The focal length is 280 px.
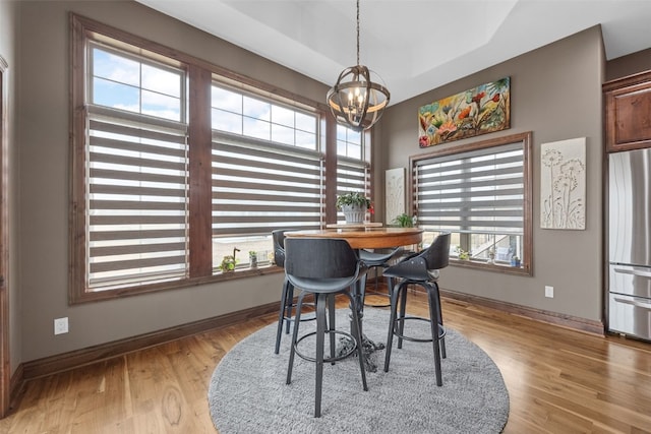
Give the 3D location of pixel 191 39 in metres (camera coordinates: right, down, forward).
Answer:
(-1.35, -1.80, 2.88)

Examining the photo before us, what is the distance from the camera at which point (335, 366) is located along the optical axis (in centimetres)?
219

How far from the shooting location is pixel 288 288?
2.49m

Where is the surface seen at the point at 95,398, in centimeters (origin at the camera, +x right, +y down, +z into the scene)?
(-148, 117, 183)

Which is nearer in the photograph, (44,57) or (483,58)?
(44,57)

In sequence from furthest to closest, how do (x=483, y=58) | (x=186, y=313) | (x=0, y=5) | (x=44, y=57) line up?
(x=483, y=58)
(x=186, y=313)
(x=44, y=57)
(x=0, y=5)

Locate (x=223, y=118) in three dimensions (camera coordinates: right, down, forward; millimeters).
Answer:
(-1142, -1102, 3180)

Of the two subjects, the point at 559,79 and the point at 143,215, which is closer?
the point at 143,215

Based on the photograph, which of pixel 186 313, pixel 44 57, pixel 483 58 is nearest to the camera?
pixel 44 57

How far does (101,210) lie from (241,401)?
1914 mm

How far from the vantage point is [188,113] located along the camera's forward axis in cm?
286

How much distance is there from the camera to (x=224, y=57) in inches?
122

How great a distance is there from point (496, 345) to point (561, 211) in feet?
5.34

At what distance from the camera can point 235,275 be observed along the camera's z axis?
10.4 ft

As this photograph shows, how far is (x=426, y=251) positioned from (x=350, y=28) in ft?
9.73

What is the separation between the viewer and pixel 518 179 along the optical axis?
3.43 m

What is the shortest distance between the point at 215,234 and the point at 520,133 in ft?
12.1

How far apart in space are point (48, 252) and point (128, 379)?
44.2 inches

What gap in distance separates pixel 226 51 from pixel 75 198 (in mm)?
2084

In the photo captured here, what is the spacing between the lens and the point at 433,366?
7.11 feet

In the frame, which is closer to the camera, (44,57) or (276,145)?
(44,57)

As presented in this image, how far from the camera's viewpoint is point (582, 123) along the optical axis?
293 centimetres

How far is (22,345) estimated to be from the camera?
2041 millimetres
